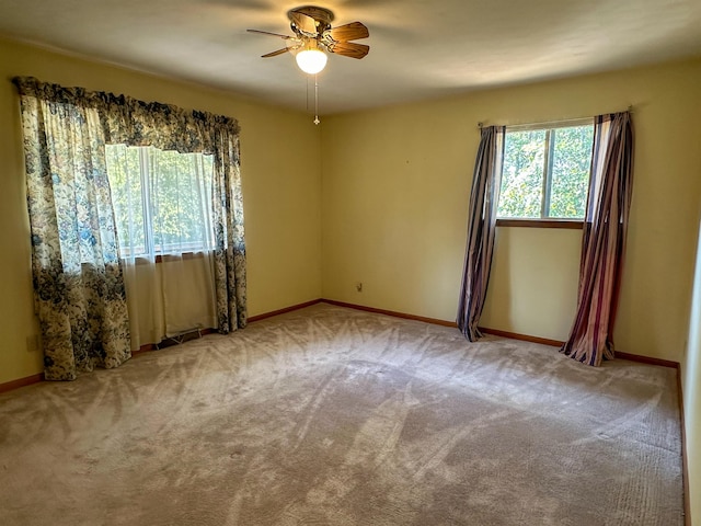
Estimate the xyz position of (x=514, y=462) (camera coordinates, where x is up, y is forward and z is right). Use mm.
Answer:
(-1063, 2139, 870)

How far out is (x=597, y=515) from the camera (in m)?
1.79

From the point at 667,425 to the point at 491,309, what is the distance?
1864 mm

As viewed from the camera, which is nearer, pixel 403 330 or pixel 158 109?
pixel 158 109

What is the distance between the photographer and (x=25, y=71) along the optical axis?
2.86 meters

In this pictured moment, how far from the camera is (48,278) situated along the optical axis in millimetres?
2984

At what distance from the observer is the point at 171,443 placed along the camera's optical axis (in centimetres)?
230

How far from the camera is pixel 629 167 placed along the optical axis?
10.9 ft

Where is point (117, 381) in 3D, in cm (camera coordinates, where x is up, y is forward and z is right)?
(-91, 308, -178)

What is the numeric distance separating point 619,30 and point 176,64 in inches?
125

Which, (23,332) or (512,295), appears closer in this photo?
(23,332)

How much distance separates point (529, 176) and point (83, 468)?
4.06m

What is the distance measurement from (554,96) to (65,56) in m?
4.05

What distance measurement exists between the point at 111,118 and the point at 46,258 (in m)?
1.20

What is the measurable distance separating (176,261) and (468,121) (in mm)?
3240

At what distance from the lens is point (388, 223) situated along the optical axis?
192 inches

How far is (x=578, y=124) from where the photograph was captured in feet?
11.8

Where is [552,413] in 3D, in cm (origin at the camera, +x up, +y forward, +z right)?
(-99, 265, 133)

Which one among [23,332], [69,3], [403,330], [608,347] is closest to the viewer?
[69,3]

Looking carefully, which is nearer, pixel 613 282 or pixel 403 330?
pixel 613 282

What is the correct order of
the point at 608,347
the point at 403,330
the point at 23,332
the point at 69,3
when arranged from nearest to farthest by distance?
the point at 69,3 → the point at 23,332 → the point at 608,347 → the point at 403,330

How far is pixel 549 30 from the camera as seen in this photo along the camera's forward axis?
254cm

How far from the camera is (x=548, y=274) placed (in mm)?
3852
